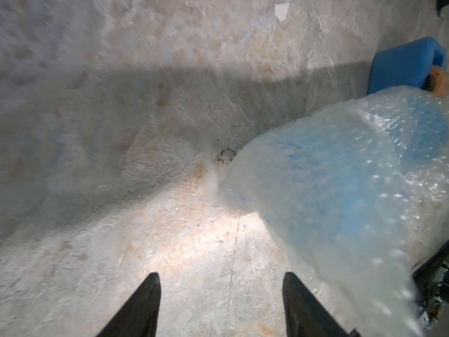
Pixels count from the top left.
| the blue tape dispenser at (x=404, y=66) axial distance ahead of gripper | 17 centimetres |
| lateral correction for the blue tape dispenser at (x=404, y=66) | right |
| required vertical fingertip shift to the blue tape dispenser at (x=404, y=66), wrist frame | 9 centimetres up |
